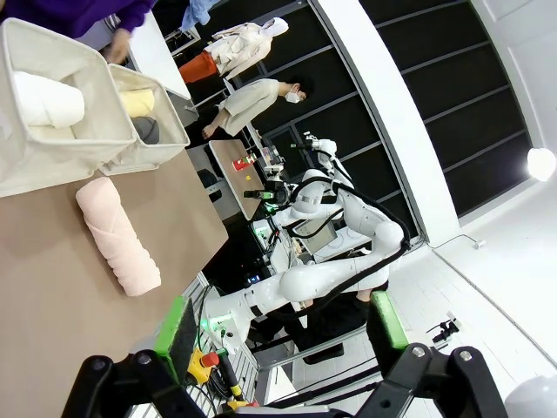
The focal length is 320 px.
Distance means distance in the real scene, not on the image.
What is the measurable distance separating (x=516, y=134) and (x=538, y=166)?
4.541ft

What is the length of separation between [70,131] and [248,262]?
1.692 metres

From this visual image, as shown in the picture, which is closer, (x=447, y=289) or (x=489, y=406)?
(x=489, y=406)

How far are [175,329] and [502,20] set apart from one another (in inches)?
185.53

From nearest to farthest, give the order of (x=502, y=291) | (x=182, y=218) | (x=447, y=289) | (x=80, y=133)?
(x=80, y=133) → (x=182, y=218) → (x=502, y=291) → (x=447, y=289)

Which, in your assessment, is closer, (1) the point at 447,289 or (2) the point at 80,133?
(2) the point at 80,133

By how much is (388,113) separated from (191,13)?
9.674 ft

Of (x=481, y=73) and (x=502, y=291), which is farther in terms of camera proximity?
(x=481, y=73)

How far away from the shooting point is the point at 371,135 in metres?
4.147

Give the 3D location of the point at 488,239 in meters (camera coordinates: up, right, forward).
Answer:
(-0.326, 2.681, 3.366)

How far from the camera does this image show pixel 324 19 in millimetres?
3800

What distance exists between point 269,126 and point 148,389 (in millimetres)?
4443

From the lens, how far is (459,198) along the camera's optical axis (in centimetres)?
390.4

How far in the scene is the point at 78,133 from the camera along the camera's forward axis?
1.736 ft

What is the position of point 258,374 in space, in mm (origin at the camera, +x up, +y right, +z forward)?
(-649, -80, 1159)

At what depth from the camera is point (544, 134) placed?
9.977 feet

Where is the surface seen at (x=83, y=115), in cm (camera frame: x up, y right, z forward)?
(19.1, -37.6, 50.5)

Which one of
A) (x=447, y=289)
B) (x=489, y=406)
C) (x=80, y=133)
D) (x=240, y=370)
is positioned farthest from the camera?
(x=447, y=289)

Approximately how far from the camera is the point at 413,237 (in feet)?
14.106

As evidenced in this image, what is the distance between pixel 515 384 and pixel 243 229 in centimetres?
234.3

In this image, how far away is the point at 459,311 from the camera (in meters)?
2.685

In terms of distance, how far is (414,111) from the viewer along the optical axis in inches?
148.23

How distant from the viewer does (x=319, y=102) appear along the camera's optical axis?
13.654 ft
